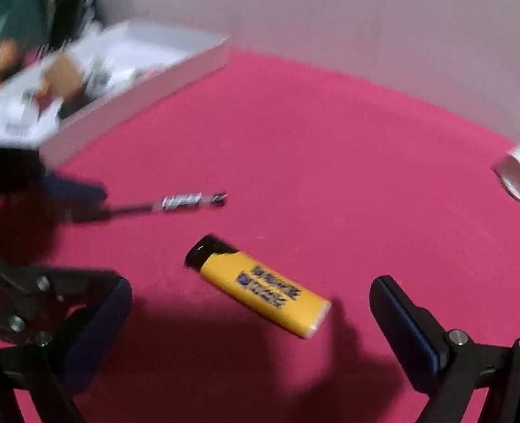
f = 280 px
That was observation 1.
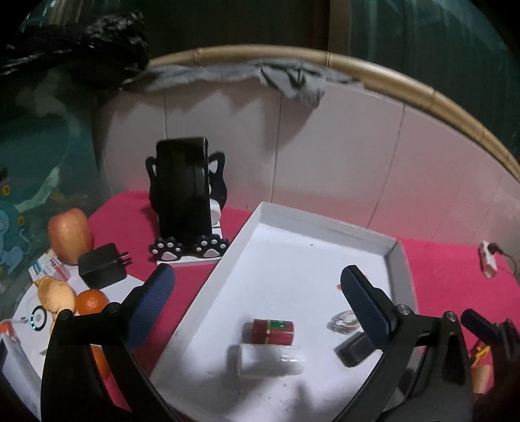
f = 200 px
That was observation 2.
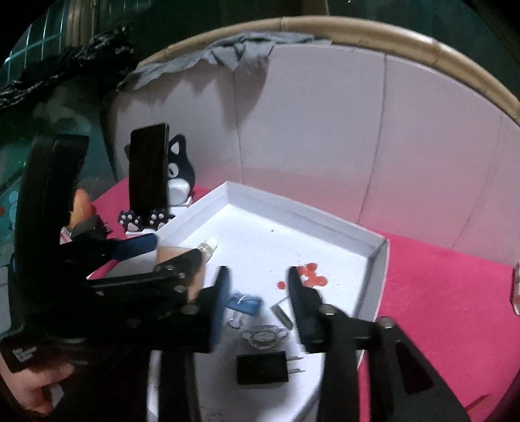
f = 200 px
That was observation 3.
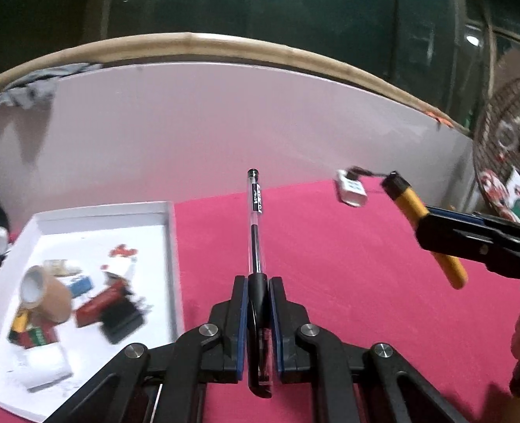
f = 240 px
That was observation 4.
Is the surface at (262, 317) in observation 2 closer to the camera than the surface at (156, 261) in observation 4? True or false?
True.
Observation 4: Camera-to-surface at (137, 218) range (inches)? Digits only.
13.5
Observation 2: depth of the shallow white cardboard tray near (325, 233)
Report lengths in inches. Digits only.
12.5
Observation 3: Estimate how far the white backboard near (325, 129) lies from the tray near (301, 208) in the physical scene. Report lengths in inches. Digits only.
4.2
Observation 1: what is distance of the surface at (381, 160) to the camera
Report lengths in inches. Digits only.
9.4
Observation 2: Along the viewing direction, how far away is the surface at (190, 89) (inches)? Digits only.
10.4
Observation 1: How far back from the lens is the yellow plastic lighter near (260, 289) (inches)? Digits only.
6.0
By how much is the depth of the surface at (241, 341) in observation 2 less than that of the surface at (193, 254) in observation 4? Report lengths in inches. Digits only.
5.3
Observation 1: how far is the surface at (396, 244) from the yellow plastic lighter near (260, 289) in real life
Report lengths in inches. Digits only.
4.1
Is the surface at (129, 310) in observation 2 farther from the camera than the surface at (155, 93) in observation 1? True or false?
False.
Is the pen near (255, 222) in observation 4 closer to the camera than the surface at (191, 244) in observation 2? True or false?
True.
